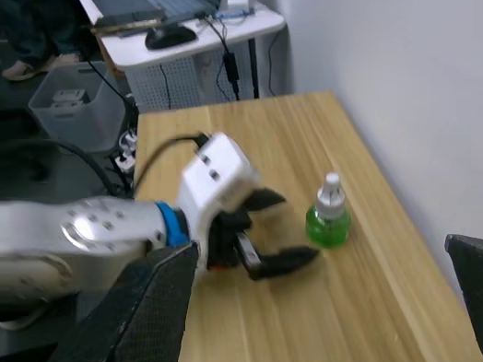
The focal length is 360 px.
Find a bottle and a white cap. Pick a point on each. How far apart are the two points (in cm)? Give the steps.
Bottle: at (327, 216), depth: about 35.0 cm
White cap: at (329, 196), depth: about 33.8 cm
Gap in the image plane: about 1.9 cm
Depth gap = 35.0 - 33.8 = 1.2 cm
Distance = sqrt(gap in the image plane^2 + depth gap^2) = sqrt(1.9^2 + 1.2^2) = 2.2 cm
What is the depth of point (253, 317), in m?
0.324
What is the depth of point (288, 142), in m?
0.502
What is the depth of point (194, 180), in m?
0.296
